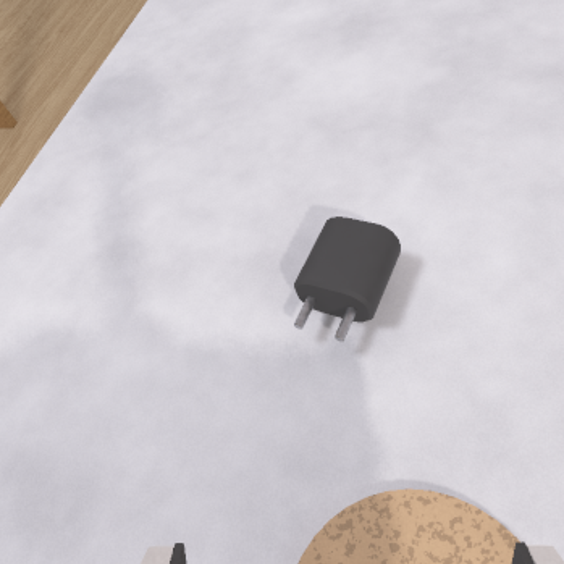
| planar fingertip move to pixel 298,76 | 0.010 m left and 0.073 m up |
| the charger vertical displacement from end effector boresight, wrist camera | 0.009 m up |
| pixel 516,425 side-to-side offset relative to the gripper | 0.071 m right |
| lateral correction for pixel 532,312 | right |
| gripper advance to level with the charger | 0.129 m |
